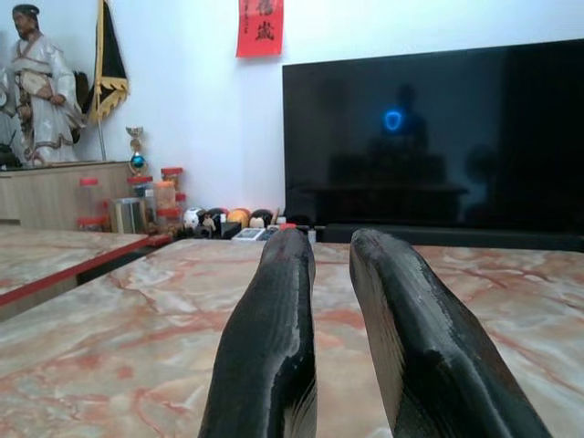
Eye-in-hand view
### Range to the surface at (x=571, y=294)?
The surface at (x=571, y=294) sits about 53.1 cm away.

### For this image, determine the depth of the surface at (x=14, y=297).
The surface at (x=14, y=297) sits about 63.2 cm away.

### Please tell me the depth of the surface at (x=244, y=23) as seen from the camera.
The depth is 155.0 cm.

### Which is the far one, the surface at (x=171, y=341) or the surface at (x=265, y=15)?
The surface at (x=265, y=15).

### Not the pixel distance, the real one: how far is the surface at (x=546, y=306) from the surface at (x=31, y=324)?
Roughly 70.3 cm.

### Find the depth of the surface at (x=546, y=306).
Looks like 49.6 cm.

